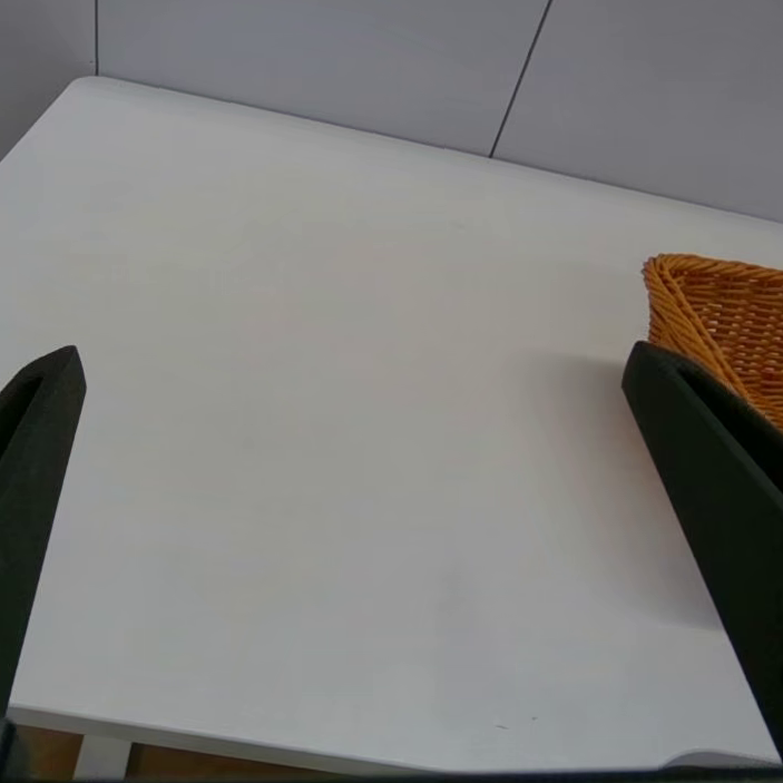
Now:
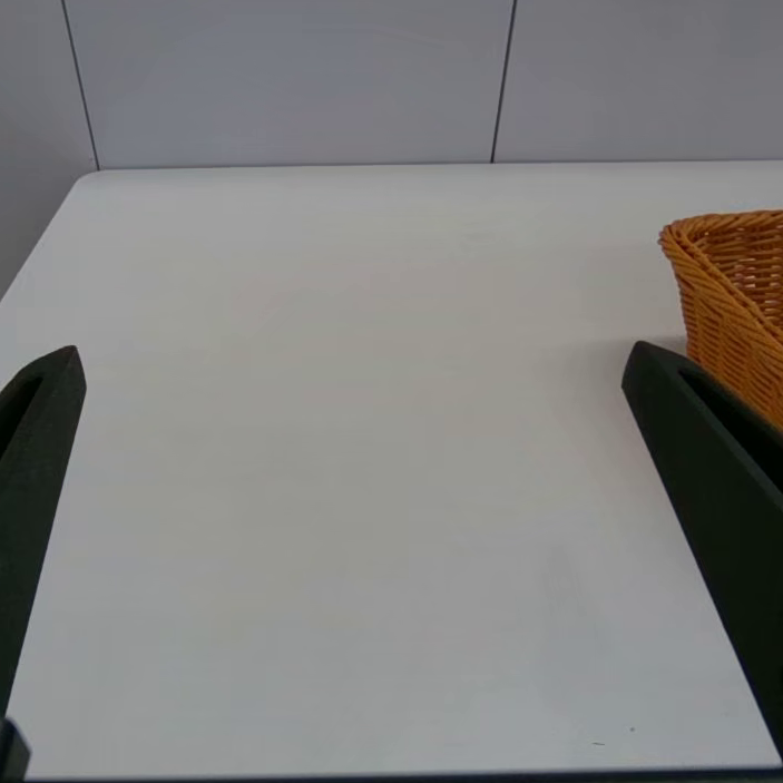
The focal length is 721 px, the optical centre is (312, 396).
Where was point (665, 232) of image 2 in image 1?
[649, 263]
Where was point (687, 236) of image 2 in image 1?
[669, 271]
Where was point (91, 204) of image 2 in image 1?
[86, 109]
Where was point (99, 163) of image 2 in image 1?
[99, 67]
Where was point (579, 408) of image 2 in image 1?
[534, 413]
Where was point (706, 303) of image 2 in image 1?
[674, 338]
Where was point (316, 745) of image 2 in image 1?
[241, 685]
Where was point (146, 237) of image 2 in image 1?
[138, 156]
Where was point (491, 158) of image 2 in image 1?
[490, 153]
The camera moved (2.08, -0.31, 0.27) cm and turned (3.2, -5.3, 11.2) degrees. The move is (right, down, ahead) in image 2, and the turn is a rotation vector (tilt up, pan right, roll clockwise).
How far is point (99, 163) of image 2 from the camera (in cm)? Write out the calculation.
Same point in image 1: (99, 67)
Lens distortion: small
Without the rotation = (99, 67) rotated by (-3.2, 5.3, -11.2) degrees = (120, 161)
Disparity in x = 120 - 99 = 21 px
Pixels from centre = 120 - 312 = -192 px
Depth = (focal length × move right - pixels from centre × move ahead) / disparity = (721 × 2.08 - (-192) × 0.27) / 21 = (1499.68 - (-51.84)) / 21 = 1551.52 / 21 = 73.9 cm
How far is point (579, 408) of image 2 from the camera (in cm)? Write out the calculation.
Same point in image 1: (534, 413)
Lens distortion: small
Without the rotation = (534, 413) rotated by (-3.2, 5.3, -11.2) degrees = (612, 403)
Disparity in x = 612 - 579 = 33 px
Pixels from centre = 612 - 312 = 300 px
Depth = (focal length × move right - pixels from centre × move ahead) / disparity = (721 × 2.08 - 300 × 0.27) / 33 = (1499.68 - 81) / 33 = 1418.68 / 33 = 43.0 cm
